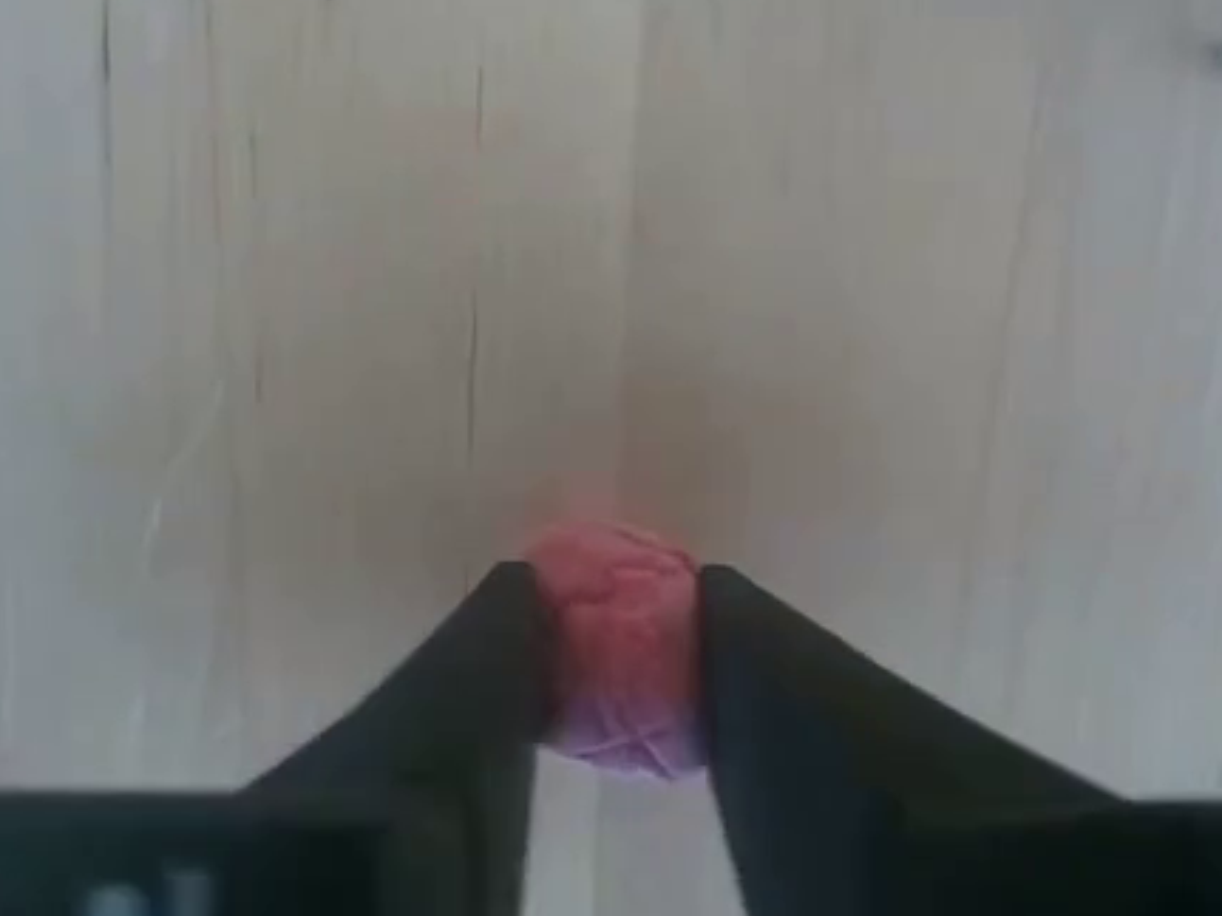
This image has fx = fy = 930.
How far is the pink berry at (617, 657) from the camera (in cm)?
11.0
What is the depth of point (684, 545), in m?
0.116
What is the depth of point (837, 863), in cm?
6.6
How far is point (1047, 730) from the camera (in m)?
0.125
